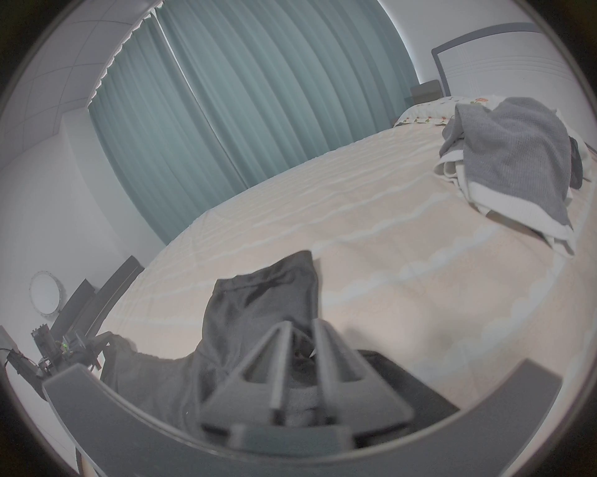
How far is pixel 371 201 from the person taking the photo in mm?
228

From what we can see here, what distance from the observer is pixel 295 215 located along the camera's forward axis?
0.311 meters

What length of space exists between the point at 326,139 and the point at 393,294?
131.4cm

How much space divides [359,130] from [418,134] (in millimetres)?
775

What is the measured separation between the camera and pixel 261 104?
1.001 metres

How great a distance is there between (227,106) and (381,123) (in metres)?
1.237

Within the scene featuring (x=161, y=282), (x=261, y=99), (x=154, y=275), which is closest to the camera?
(x=161, y=282)

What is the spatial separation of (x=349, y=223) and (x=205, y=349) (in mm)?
221

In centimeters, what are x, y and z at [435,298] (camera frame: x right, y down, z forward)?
(9.8, 4.3, 8.9)

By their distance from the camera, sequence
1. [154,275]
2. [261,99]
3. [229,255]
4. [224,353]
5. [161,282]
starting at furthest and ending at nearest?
[261,99] > [154,275] > [161,282] > [229,255] > [224,353]

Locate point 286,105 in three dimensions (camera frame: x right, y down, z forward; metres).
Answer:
(-0.086, -0.998, 1.003)

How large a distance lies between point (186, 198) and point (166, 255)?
117.1cm

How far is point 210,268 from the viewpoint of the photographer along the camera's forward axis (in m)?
0.295

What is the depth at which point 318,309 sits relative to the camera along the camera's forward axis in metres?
0.125

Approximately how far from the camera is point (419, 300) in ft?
0.310

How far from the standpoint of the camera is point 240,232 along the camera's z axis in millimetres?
377

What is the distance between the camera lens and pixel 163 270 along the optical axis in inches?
18.71

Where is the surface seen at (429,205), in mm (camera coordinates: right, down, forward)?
(160, -40, 162)

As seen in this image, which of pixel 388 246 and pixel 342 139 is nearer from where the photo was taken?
pixel 388 246

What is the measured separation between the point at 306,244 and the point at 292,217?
107 mm

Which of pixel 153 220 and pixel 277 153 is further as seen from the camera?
pixel 153 220

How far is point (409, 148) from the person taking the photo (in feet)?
1.168

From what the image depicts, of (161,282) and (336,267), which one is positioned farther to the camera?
(161,282)
